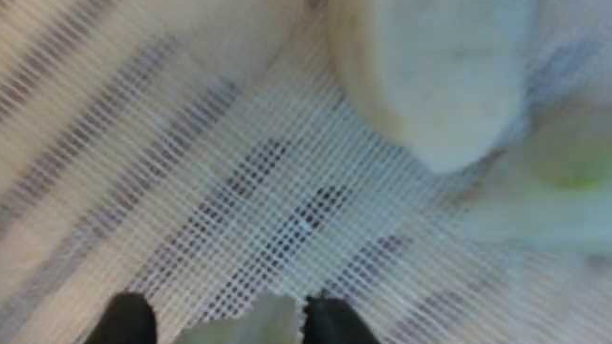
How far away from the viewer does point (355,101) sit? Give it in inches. about 6.0in
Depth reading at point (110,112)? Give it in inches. about 5.9in
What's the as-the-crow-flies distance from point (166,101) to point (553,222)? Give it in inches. about 2.8in
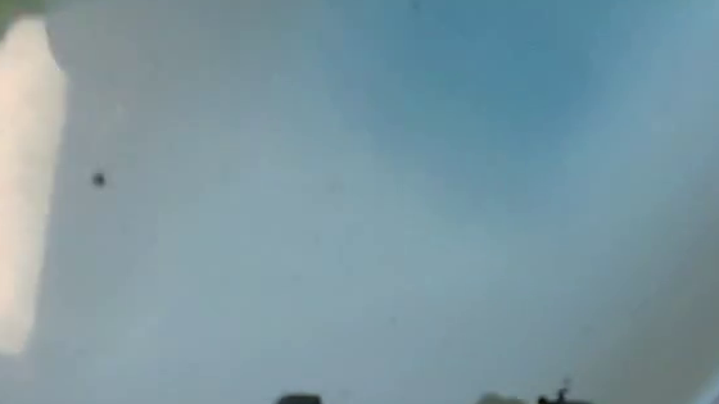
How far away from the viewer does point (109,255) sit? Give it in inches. about 6.1in
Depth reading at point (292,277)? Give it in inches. about 6.3in
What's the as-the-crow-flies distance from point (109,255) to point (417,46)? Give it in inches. about 1.9in
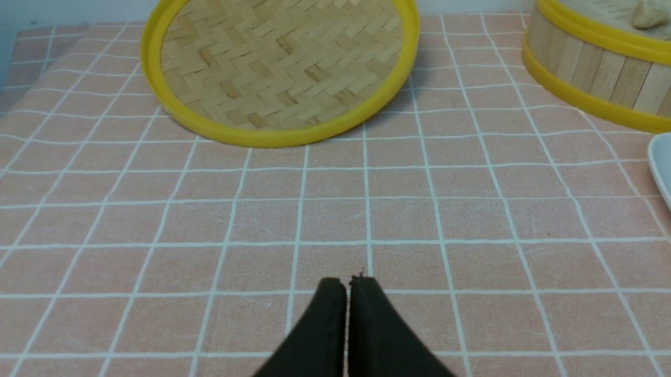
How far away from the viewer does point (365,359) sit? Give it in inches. about 3.3in
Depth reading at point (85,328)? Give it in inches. about 10.6in
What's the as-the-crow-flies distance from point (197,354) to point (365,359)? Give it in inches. about 7.9in
